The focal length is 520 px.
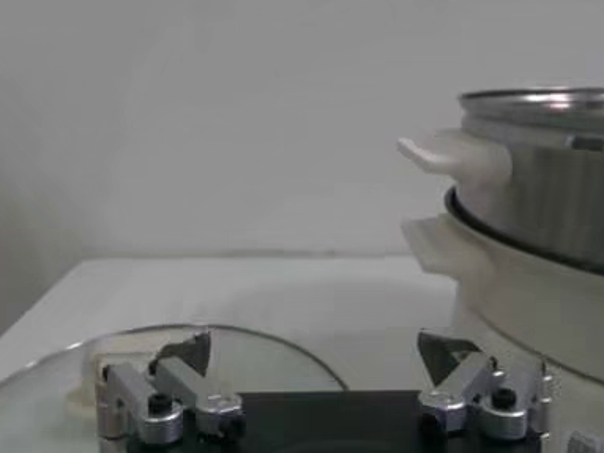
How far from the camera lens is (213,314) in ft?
1.711

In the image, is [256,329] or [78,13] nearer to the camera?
[256,329]

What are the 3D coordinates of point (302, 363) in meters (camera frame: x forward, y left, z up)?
(0.427, 0.000, -0.112)

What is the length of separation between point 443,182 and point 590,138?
0.431m

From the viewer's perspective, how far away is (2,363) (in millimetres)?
433

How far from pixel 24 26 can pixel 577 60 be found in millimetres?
652

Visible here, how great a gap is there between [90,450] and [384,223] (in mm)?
442

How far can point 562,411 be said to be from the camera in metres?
0.262

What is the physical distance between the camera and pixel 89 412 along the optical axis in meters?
0.329

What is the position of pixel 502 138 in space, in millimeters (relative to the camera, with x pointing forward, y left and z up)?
(270, -104, 46)

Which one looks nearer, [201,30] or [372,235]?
[201,30]

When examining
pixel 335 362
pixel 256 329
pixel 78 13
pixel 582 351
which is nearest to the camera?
pixel 582 351

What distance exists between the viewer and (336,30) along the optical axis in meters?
0.600

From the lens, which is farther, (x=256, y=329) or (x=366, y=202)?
(x=366, y=202)

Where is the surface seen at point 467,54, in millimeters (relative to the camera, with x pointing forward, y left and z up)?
(610, -194, 202)

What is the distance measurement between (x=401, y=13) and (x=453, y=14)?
0.197ft

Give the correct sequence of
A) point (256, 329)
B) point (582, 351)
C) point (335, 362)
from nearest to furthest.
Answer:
1. point (582, 351)
2. point (335, 362)
3. point (256, 329)

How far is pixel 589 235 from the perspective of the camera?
0.235 m

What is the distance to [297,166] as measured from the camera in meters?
0.648

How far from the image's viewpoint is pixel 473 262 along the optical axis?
0.289 m

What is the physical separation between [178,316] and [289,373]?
0.507ft

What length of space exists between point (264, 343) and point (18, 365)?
0.687ft

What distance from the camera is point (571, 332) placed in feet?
0.820
